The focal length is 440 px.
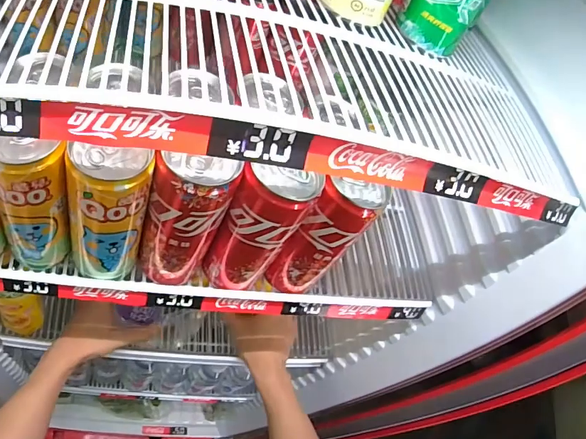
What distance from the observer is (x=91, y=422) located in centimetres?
99.8

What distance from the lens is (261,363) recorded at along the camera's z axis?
55.5 centimetres

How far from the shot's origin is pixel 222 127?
0.196 metres

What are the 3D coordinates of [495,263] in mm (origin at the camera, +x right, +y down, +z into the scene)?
(207, 39, 402)

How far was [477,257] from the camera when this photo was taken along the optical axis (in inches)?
16.59

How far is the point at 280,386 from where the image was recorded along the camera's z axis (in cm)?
54.9

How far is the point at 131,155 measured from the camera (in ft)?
0.811

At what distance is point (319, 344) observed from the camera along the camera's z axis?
2.198 feet

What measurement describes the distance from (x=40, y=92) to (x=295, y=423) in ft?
1.654

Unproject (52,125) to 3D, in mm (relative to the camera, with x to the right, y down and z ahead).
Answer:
(-102, -43, 167)

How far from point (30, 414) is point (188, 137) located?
37.0 centimetres

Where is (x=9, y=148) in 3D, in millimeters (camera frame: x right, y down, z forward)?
(-166, -46, 220)

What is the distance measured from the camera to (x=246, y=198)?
0.293 metres

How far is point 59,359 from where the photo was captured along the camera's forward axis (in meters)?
0.435

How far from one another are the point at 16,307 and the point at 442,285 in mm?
486
